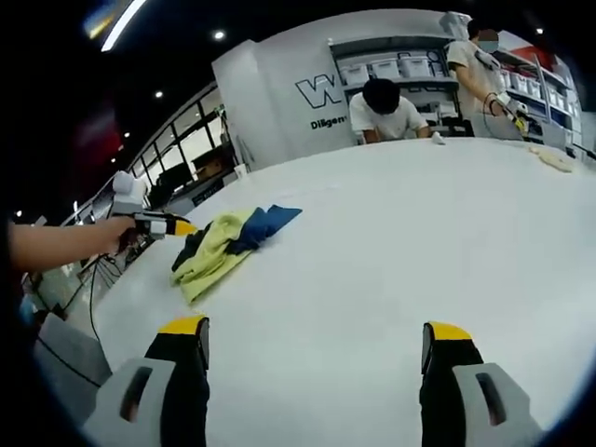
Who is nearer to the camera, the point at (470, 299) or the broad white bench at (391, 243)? The point at (470, 299).
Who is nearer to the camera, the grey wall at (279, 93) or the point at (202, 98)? The grey wall at (279, 93).
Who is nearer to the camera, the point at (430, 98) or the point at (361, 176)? The point at (361, 176).
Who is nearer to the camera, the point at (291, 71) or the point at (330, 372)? The point at (330, 372).
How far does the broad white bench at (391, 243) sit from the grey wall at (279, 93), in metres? About 2.85 m.
